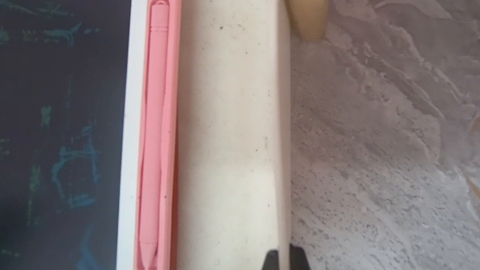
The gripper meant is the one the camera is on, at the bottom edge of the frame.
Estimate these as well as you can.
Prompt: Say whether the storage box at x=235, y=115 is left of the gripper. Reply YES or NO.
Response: YES

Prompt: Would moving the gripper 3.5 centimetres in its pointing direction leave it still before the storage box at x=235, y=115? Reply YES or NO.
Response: YES

